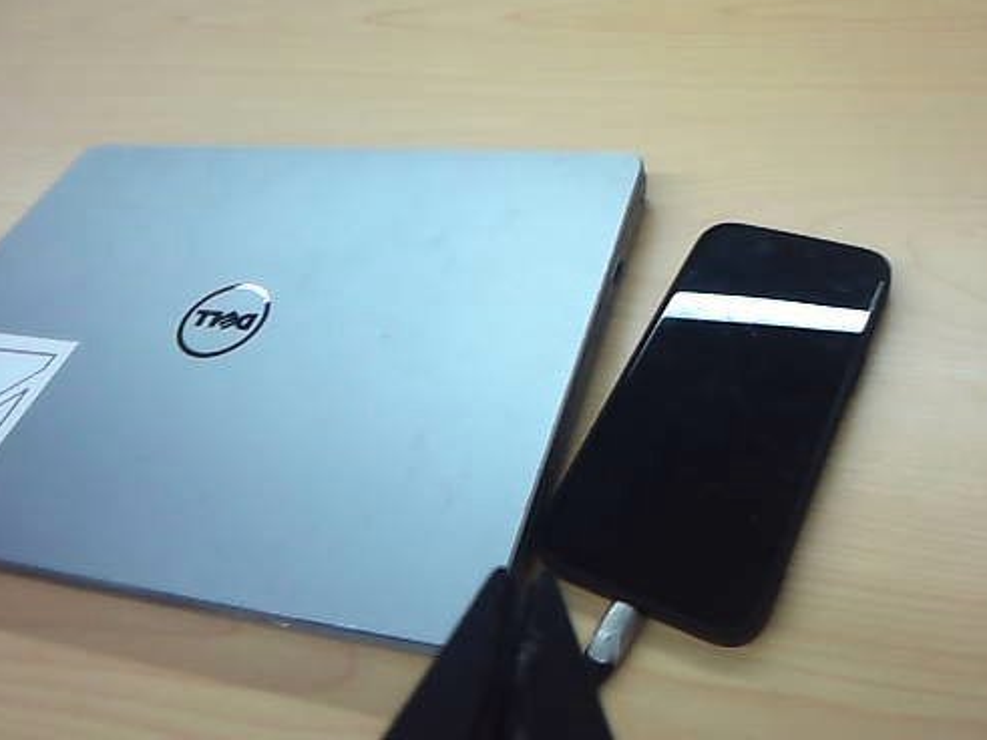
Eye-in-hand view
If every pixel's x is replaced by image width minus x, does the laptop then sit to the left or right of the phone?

Right.

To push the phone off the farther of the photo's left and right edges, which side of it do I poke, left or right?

Right.

